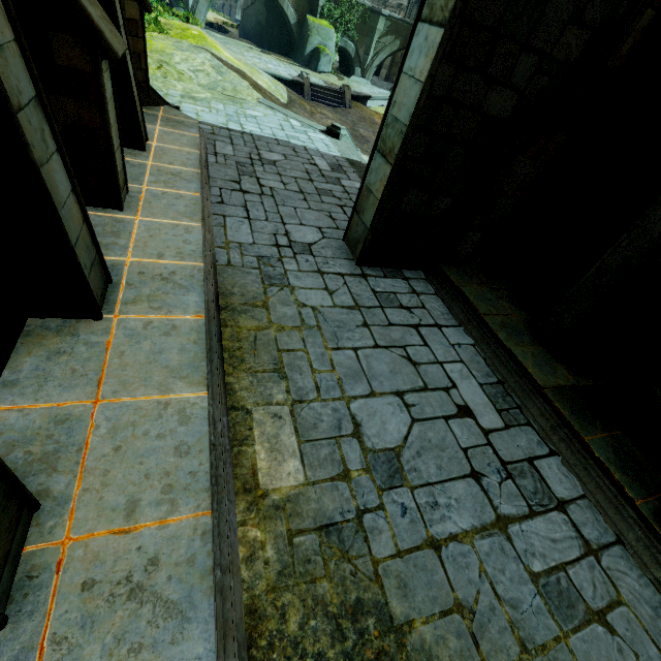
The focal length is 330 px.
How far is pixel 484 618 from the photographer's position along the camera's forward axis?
2.86m

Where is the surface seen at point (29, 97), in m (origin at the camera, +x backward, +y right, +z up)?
(-2.55, -2.33, 1.80)

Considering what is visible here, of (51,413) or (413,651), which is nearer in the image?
(413,651)

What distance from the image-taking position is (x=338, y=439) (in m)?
3.70

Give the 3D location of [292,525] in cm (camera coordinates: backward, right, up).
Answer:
(-297, -34, -175)

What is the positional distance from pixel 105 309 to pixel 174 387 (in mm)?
1356

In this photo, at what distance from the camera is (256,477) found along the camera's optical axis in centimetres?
318

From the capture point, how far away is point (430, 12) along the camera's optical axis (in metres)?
4.51

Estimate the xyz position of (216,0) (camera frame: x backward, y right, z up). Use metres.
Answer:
(-44.69, -15.43, 44.62)

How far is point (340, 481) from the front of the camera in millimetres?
3373

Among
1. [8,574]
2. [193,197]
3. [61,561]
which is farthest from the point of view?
[193,197]

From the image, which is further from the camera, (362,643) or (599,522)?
(599,522)

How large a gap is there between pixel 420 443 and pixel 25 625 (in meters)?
3.54

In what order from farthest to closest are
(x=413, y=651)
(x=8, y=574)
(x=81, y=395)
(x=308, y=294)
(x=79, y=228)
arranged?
(x=308, y=294)
(x=79, y=228)
(x=81, y=395)
(x=413, y=651)
(x=8, y=574)

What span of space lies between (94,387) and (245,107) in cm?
1328

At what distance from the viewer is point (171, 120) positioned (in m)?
8.67

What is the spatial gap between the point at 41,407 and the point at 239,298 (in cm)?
262

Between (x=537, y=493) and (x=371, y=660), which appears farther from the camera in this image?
(x=537, y=493)

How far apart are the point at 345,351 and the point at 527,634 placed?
334 cm

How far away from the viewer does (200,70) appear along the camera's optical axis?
13.6 metres

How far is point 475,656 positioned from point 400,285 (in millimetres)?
5155

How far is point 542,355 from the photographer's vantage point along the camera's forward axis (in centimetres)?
545

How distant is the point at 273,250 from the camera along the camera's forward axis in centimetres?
611
